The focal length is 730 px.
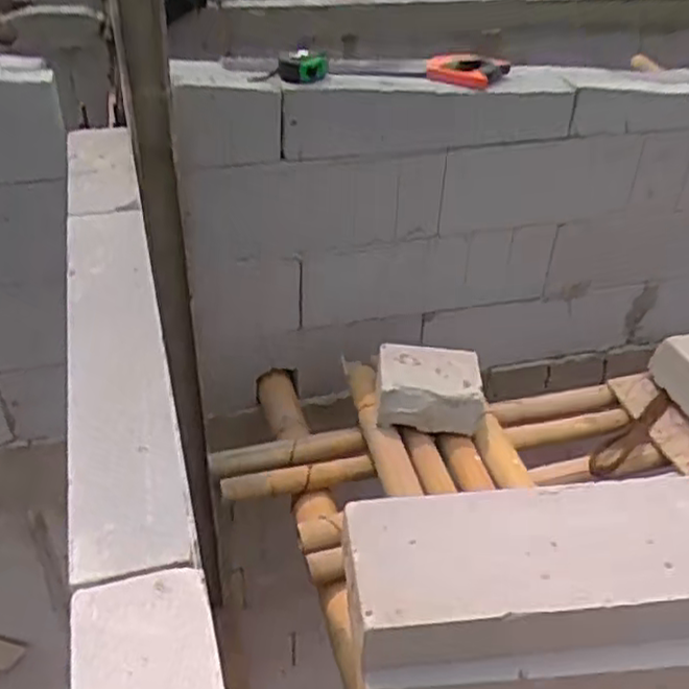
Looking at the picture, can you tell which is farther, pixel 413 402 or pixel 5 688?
pixel 5 688

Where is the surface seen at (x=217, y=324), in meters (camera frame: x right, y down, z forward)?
(-0.273, -0.044, 1.583)

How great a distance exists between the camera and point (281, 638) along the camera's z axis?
7.378ft

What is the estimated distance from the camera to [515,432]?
1.542 meters

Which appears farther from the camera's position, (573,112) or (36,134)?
(573,112)

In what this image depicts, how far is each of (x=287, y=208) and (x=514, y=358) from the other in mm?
754

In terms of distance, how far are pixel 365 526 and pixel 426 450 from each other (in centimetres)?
43.1

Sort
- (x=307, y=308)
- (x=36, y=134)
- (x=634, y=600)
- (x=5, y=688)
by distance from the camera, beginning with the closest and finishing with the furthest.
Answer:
(x=634, y=600)
(x=36, y=134)
(x=307, y=308)
(x=5, y=688)

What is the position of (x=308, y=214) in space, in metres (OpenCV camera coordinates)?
(-0.070, -0.254, 1.435)

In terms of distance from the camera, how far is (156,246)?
1415mm

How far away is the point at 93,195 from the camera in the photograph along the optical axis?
102.6 centimetres

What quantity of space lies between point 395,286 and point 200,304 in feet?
1.384

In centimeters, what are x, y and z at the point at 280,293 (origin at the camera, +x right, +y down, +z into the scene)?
(-13.5, -10.7, 154.9)

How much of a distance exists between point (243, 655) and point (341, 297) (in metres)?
1.251

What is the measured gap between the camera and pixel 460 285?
5.444 ft

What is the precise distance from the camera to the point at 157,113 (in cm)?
123.7

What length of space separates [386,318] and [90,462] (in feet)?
3.599

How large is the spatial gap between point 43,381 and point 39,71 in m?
0.612

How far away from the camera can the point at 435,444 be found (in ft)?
4.673

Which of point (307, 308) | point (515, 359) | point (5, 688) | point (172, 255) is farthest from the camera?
point (5, 688)

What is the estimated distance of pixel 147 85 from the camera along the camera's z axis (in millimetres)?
1211

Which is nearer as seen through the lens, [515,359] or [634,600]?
[634,600]

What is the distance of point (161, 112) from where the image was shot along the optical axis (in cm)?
124.0
